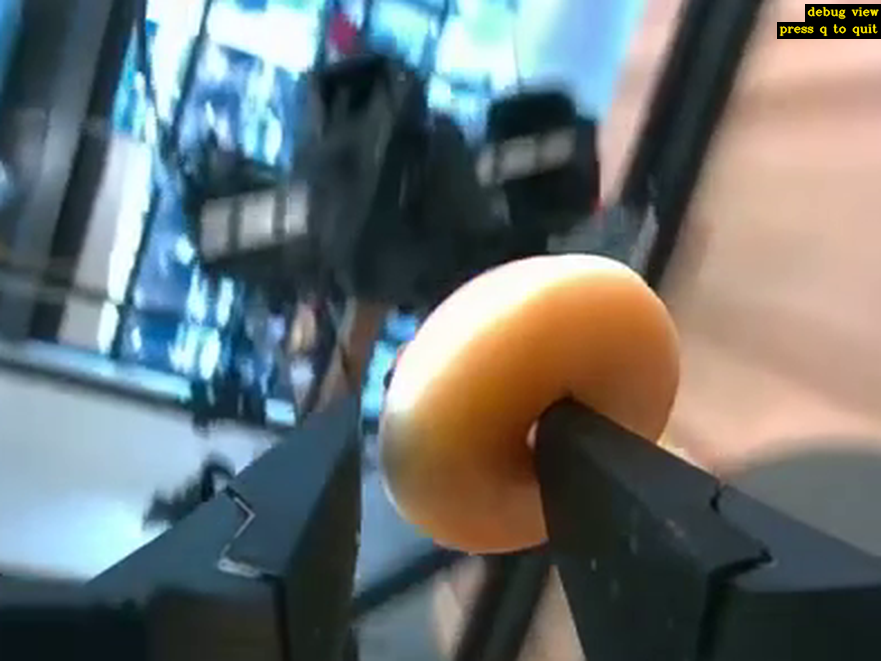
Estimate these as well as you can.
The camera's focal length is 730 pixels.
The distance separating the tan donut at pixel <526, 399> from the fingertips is 1.4cm.
